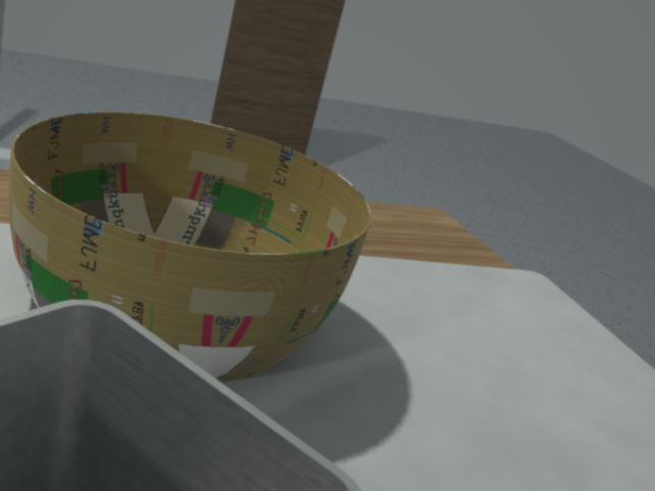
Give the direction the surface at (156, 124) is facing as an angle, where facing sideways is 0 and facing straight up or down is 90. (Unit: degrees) 0
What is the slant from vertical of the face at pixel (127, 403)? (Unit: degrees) 0
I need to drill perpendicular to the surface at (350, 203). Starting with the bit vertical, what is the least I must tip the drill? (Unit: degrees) 89
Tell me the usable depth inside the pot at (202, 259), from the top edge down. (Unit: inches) 3.4
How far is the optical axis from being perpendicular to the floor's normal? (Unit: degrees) 23
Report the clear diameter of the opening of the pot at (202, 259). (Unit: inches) 7.9
